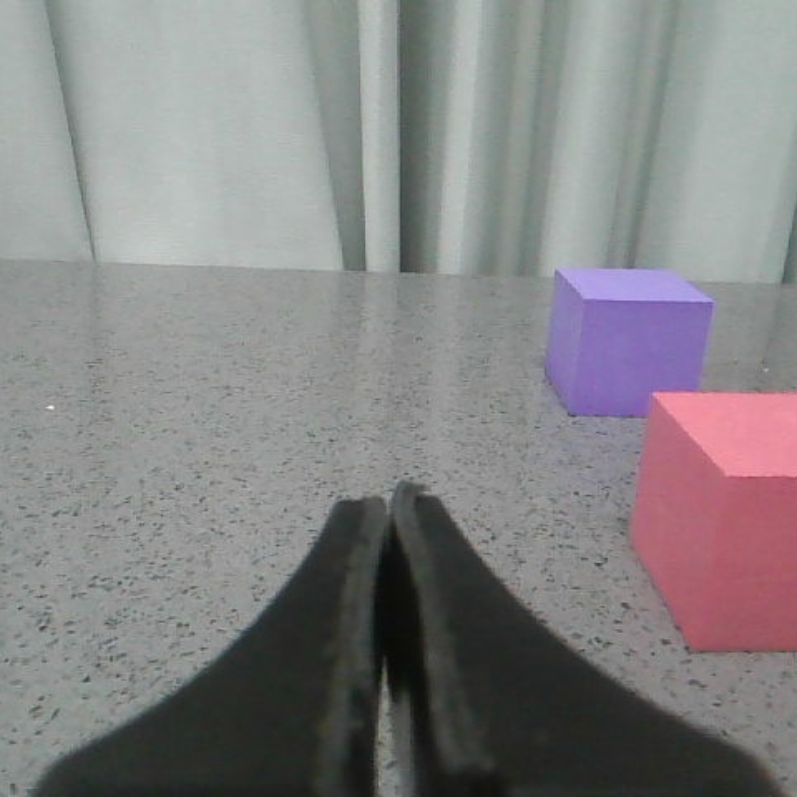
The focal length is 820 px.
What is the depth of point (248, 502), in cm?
31.5
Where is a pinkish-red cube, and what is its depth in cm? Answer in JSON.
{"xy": [772, 523], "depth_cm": 22.9}
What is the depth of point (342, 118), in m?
0.628
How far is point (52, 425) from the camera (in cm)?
37.3
